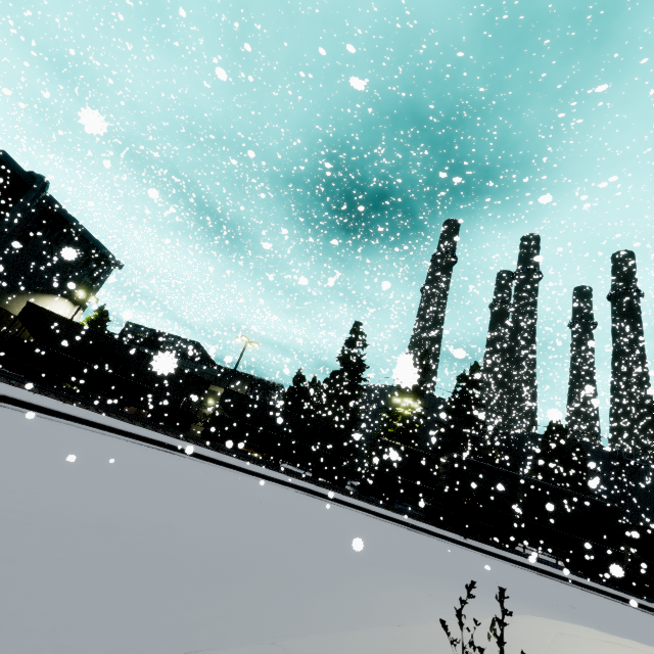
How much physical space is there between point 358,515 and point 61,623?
13539 mm

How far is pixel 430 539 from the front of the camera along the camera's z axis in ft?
47.2

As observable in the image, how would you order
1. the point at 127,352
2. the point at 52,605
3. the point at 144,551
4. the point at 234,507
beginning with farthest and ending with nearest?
the point at 127,352 → the point at 234,507 → the point at 144,551 → the point at 52,605

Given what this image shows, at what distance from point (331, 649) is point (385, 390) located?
1578 inches

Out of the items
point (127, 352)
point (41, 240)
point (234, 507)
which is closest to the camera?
point (234, 507)

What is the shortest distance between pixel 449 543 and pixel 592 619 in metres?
8.04

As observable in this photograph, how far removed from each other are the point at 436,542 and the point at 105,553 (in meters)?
15.1

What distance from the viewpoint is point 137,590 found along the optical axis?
2092 millimetres

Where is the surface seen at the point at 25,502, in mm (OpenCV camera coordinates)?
(-2610, 1515, 2826)

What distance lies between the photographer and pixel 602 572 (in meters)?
20.8

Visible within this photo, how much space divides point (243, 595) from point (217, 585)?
221 mm

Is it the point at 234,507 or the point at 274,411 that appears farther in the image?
the point at 274,411

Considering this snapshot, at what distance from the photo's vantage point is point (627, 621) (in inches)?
372

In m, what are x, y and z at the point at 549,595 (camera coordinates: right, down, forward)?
(6.41, 7.74, 9.43)

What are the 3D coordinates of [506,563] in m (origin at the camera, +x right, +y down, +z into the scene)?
(8.27, 10.90, 15.07)

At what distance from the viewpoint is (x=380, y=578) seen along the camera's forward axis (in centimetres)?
453

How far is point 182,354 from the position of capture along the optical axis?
37.2 metres

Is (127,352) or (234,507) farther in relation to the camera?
(127,352)

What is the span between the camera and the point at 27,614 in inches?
61.4

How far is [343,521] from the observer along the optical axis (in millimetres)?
9586

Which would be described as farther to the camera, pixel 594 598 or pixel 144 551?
pixel 594 598

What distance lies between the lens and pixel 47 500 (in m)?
3.07

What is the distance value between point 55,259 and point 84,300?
2689 cm
